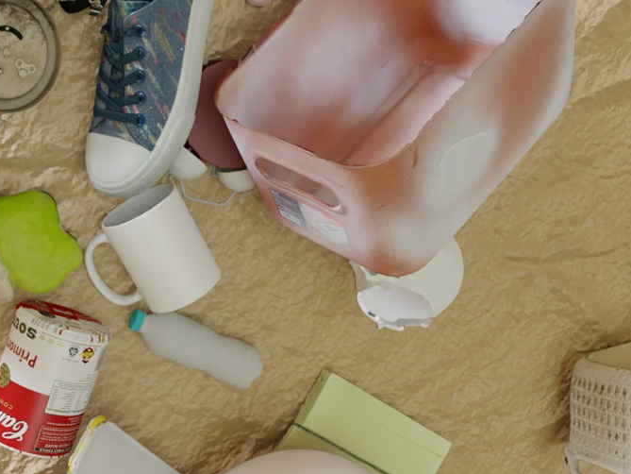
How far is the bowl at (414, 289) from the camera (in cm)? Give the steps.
Endpoints: (357, 301), (463, 277)
True size ≈ 11.0 cm
Size in the image = √((463 - 357)² + (301 - 277)²) = 109 px
Focal length ≈ 870 px
Distance = focal length × true size / size in the image = 870 × 11.0 / 109 = 87.8 cm
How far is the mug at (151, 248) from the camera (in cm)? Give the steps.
Endpoints: (120, 203), (178, 310)
True size ≈ 10.9 cm
Size in the image = √((178 - 120)² + (310 - 203)²) = 122 px
Distance = focal length × true size / size in the image = 870 × 10.9 / 122 = 77.7 cm
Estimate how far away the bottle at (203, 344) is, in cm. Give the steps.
Endpoints: (129, 318), (262, 372)
True size ≈ 13.6 cm
Size in the image = √((262 - 129)² + (372 - 318)²) = 144 px
Distance = focal length × true size / size in the image = 870 × 13.6 / 144 = 82.2 cm
